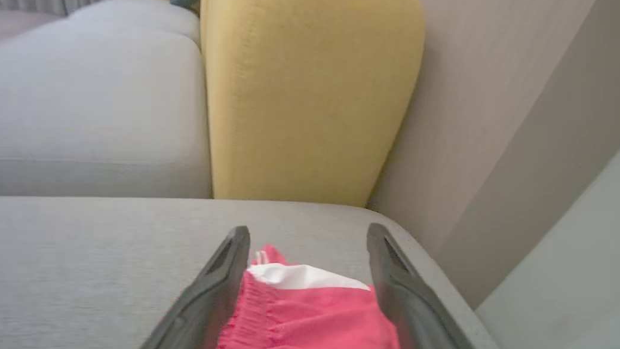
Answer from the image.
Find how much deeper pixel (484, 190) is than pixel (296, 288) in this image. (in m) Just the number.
0.185
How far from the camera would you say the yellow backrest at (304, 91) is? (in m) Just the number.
0.432
